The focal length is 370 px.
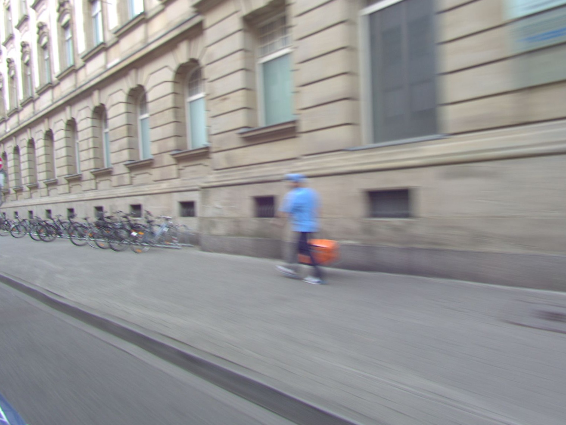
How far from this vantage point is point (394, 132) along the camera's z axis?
6807mm

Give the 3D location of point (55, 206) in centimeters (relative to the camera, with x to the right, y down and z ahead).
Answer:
(-1191, -33, 1967)

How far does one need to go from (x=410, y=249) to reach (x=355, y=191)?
135 centimetres

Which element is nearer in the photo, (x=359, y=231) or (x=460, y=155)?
(x=460, y=155)

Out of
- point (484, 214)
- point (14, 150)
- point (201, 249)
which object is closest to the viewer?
point (484, 214)

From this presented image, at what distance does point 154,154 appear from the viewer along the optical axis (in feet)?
43.7

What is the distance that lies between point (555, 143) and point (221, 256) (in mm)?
6937

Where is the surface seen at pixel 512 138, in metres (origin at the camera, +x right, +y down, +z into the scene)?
(3.14, -0.97, 5.04)

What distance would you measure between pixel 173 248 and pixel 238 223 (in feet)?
9.72

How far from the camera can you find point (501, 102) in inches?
205

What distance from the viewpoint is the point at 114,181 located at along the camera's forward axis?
15.5 metres

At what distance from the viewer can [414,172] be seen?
5.81 meters

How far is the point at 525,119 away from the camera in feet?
16.6

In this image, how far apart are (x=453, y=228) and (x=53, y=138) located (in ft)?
69.7

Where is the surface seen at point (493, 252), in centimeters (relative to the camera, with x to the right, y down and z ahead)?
(289, 54, 510)

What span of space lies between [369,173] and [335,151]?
3.38 feet

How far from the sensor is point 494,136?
17.1 ft

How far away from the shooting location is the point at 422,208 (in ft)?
18.9

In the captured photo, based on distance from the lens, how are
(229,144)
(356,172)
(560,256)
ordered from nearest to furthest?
(560,256) → (356,172) → (229,144)

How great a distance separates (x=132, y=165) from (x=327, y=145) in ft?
31.4

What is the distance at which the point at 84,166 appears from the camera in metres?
17.6

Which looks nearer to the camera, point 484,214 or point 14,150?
point 484,214

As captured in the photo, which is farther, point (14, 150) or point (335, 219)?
point (14, 150)
